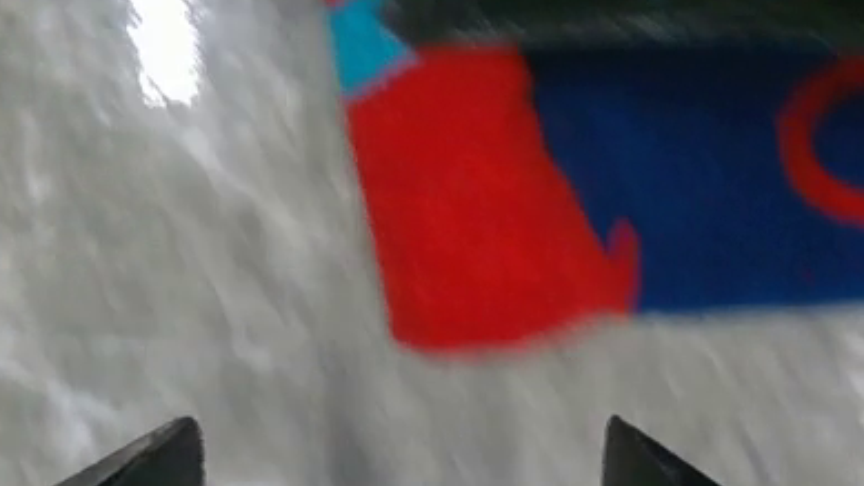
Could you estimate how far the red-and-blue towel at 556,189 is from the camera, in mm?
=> Around 200 mm
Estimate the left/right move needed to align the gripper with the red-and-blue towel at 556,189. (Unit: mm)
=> Right 34 mm
